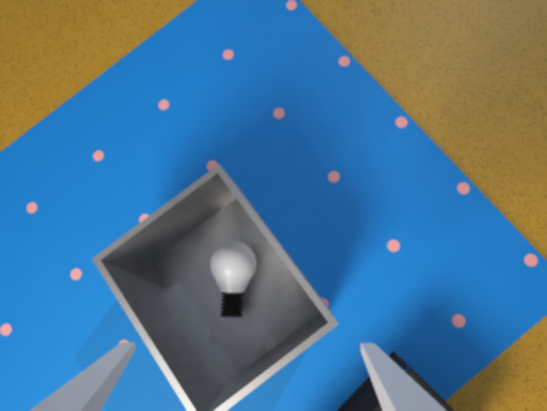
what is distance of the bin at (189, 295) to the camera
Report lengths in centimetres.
Seen from the camera, the bin at (189, 295) lies at a depth of 24.9 centimetres.
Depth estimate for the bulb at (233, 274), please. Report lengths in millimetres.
In this image, the depth of the bulb at (233, 274) is roughly 223 millimetres.
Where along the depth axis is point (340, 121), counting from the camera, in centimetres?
The distance from the camera to point (340, 121) is 26.3 centimetres.
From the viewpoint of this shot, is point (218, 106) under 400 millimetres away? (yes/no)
yes
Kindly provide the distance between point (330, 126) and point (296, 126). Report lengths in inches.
The 3D distance between point (330, 126) and point (296, 126) comes to 0.9 inches.
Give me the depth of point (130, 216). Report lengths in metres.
Measured from the camera, point (130, 216) is 0.264 metres away.
